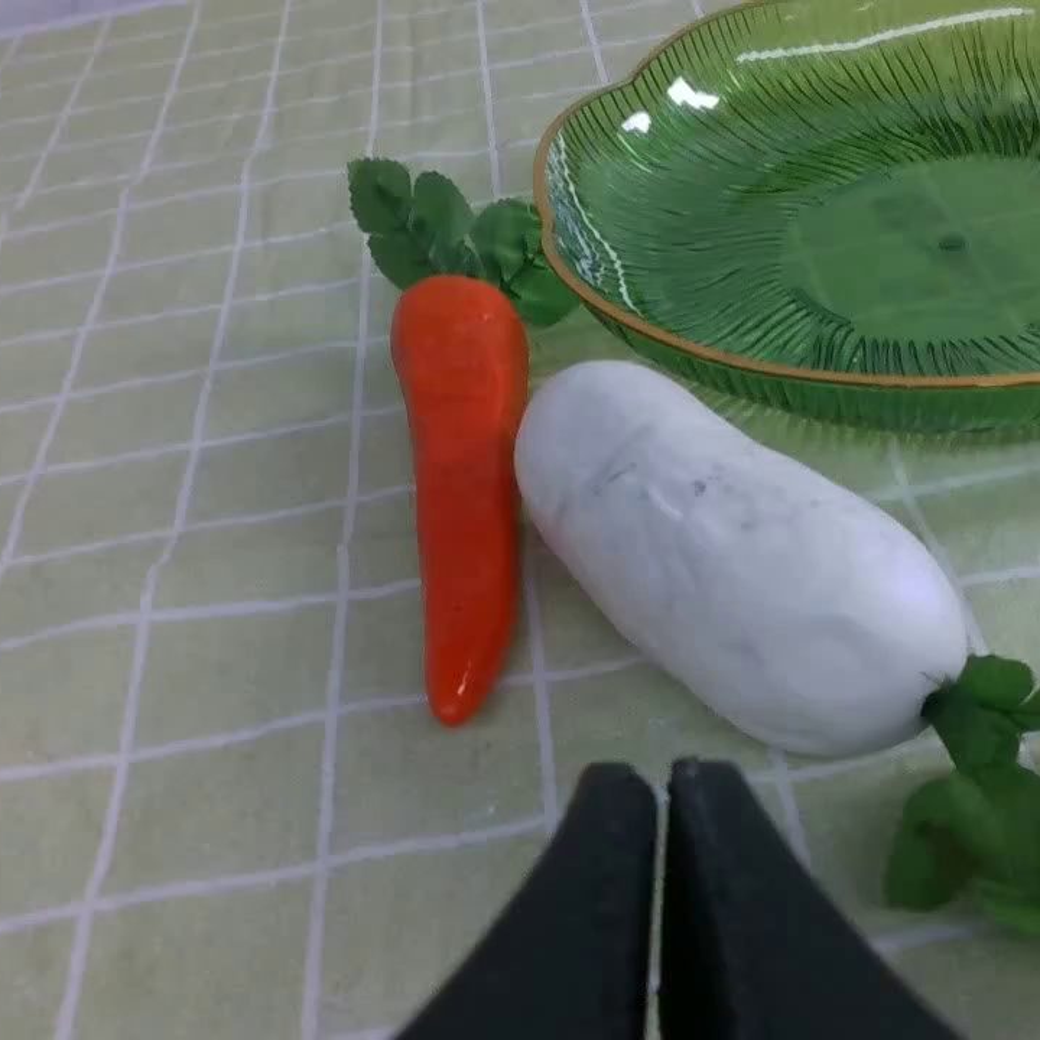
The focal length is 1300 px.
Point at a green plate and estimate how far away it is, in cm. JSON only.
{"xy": [930, 214], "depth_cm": 41.3}
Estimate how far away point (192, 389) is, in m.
0.411
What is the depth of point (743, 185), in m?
0.429
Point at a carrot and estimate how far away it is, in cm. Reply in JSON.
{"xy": [461, 262], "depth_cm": 37.4}
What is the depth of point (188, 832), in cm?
27.7
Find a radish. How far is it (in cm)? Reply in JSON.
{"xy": [770, 587], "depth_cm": 23.7}
